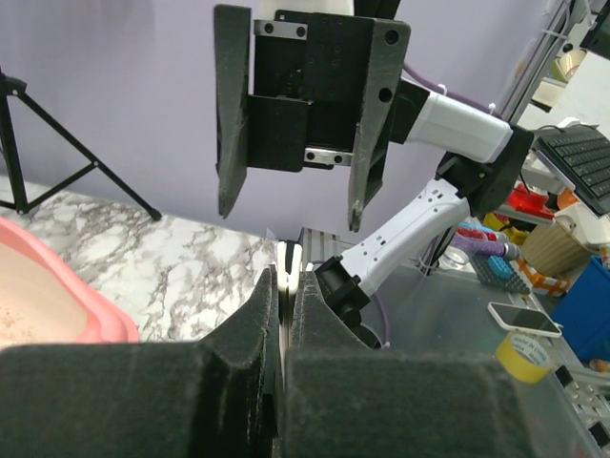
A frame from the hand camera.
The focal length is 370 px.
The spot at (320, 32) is 45cm above the table.
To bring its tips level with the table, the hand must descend 38cm.
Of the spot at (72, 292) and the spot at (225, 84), the spot at (72, 292) is lower.
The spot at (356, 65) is 44cm above the table.
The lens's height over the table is 48cm.
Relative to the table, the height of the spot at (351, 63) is 44cm.
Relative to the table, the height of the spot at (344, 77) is 43cm.
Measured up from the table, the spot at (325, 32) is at 45cm.
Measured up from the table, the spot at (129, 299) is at 0cm.
